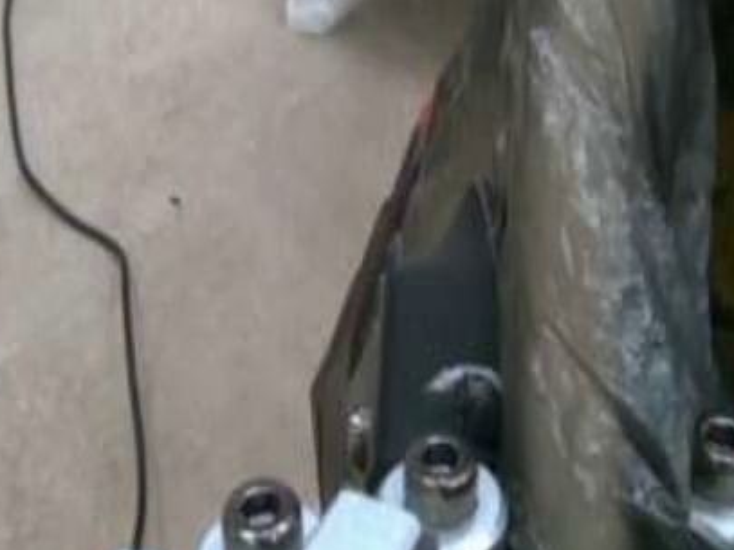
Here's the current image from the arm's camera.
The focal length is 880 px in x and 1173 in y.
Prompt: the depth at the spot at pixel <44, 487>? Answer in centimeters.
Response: 59.0 cm

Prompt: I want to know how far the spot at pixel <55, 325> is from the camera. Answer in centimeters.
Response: 66.2 cm

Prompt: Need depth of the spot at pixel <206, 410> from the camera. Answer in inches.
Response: 24.1 in

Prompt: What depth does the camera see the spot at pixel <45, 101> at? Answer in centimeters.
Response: 80.3 cm

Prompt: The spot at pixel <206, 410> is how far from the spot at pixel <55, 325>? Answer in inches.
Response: 5.4 in

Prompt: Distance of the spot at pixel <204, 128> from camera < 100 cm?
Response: yes

